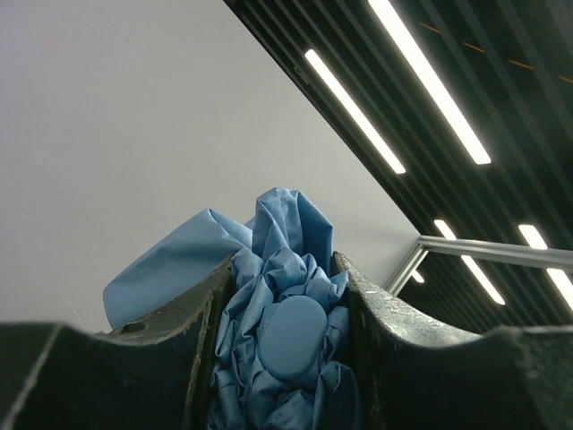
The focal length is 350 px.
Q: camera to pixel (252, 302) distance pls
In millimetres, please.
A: 96 millimetres
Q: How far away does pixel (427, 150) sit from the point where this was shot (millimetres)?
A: 2200 millimetres
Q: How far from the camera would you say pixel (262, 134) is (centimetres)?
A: 77.0 centimetres
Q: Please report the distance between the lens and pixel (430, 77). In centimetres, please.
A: 175.4 centimetres
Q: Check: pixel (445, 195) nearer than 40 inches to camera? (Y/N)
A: N
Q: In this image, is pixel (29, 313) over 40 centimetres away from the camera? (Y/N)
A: Y
